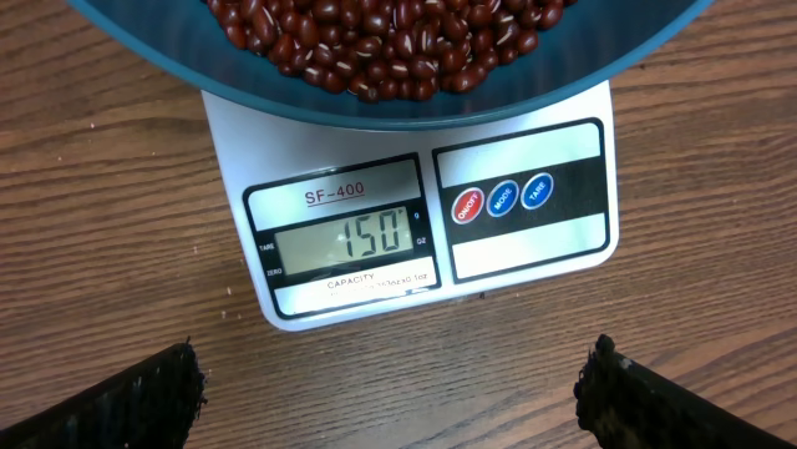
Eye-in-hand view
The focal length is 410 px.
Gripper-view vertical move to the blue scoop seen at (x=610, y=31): up
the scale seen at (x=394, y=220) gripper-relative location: 0.002 metres left, then 0.004 metres up, then 0.074 metres forward
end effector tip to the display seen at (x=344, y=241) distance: 0.074 metres
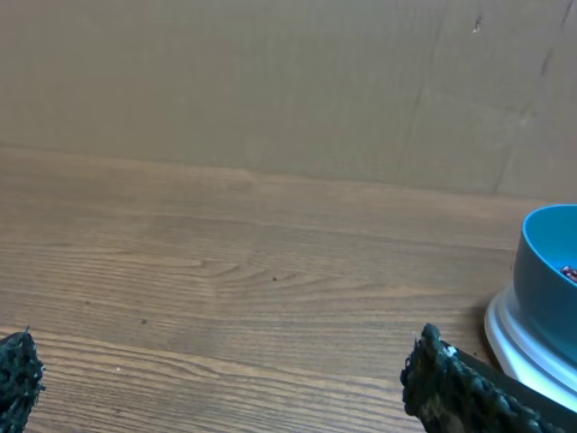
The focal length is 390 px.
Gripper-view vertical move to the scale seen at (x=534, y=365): down
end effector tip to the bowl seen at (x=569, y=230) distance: 0.370 metres
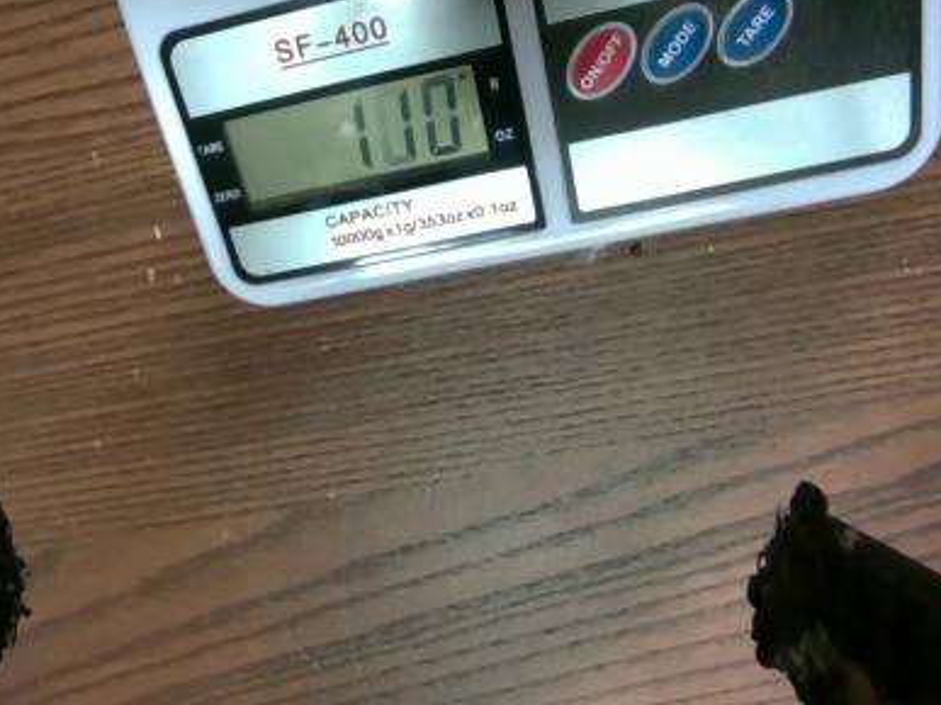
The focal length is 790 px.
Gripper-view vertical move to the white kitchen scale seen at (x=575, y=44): up
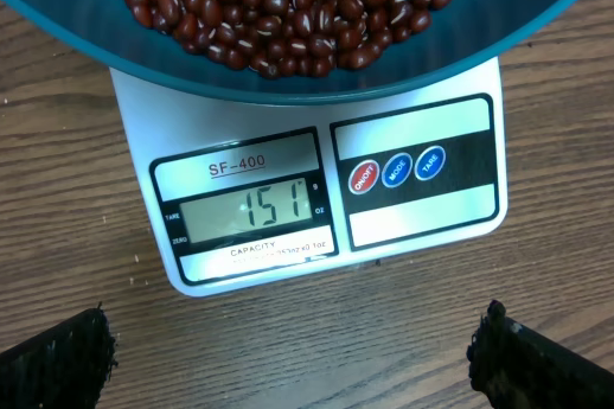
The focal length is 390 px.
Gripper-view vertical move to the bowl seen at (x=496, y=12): up
